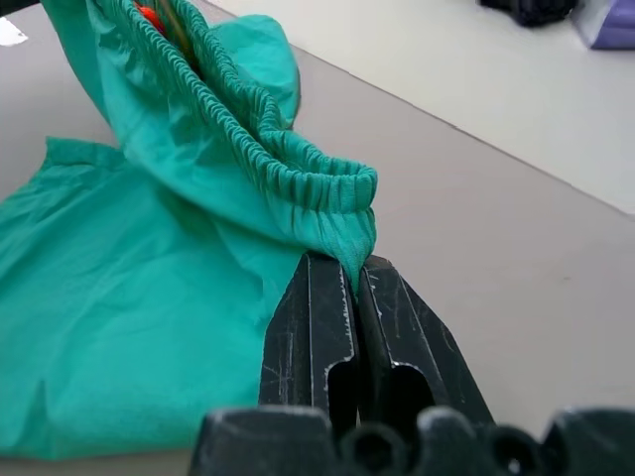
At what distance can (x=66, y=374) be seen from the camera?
7.35 inches

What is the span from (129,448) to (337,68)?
0.373 meters

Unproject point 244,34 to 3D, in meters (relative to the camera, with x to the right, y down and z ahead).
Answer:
(-0.071, -0.208, 0.403)

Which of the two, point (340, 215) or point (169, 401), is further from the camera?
point (169, 401)

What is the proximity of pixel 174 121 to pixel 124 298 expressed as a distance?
114 mm

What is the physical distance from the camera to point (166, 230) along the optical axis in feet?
0.799

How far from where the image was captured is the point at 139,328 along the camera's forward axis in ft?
0.672

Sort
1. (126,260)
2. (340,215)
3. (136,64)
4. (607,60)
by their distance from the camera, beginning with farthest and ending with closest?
(607,60) → (126,260) → (136,64) → (340,215)

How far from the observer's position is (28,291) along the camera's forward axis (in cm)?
22.3

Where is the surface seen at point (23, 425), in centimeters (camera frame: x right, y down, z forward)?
(-13.0, 8.5, 17.4)

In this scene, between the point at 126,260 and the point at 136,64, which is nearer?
the point at 136,64

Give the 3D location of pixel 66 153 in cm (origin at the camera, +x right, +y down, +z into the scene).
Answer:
(-18.4, -6.2, 29.1)

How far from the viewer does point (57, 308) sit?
0.702 ft

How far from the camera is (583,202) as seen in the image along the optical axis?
0.265m

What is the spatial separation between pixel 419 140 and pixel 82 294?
262 millimetres

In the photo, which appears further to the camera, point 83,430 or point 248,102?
point 83,430

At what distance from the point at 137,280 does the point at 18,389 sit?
74mm

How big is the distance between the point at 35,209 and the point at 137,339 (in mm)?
133

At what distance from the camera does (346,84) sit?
38.5 centimetres

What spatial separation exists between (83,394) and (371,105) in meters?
0.306

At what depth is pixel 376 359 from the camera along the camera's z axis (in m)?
0.061

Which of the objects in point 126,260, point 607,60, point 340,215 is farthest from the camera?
point 607,60

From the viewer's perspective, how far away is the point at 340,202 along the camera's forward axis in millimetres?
85
